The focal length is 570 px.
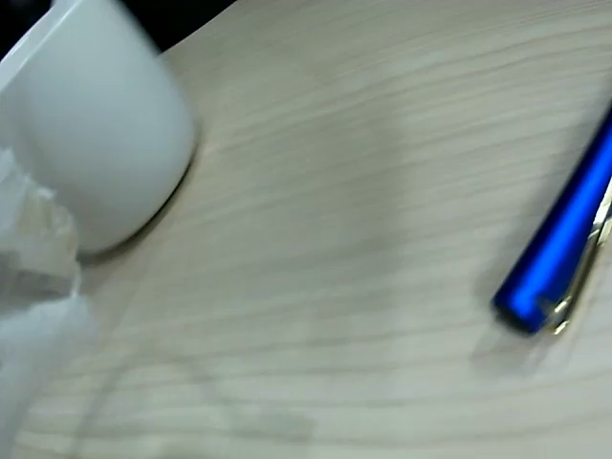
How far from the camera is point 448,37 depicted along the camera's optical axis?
163mm

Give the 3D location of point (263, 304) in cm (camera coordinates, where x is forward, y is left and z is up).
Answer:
(15.2, 1.8, -1.6)

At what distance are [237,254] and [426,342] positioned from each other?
69 millimetres

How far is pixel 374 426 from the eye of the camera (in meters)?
0.118

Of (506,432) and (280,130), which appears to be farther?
(280,130)

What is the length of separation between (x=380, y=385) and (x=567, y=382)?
0.042 meters

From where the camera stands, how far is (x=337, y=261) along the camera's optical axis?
144mm

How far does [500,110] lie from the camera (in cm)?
13.9

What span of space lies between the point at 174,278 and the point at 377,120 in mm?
82

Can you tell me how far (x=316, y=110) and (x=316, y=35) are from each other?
0.143 ft

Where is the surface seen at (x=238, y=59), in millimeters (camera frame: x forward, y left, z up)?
(227, 39, 77)

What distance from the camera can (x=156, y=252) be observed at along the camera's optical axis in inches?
7.55

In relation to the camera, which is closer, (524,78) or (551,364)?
(551,364)

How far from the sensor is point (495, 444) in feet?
0.327

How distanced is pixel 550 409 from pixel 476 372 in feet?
0.062

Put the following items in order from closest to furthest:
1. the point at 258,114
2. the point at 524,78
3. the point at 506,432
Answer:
1. the point at 506,432
2. the point at 524,78
3. the point at 258,114

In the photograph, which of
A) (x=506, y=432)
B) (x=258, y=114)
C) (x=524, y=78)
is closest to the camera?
(x=506, y=432)

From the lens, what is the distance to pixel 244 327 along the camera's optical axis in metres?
0.152

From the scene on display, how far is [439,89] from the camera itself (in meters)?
0.154

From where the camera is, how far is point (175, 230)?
191 millimetres

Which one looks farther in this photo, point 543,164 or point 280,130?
point 280,130

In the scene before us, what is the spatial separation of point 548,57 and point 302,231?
85 mm

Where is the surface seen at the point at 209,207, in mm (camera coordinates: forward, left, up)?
(185, 40, 12)
